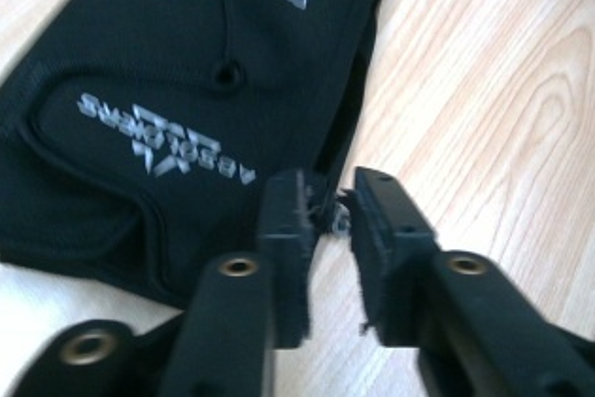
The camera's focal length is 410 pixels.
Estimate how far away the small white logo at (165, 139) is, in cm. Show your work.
Physical size ≈ 1.6 cm
Edges: (151, 172), (174, 122)
Size in pixels = √((174 - 151)² + (172 - 122)²) = 55 px
Depth = focal length · physical size / size in pixels = 410 · 1.6 / 55 = 11.9 cm
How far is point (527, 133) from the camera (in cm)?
17.6
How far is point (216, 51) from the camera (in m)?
0.13
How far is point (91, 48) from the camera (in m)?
0.12
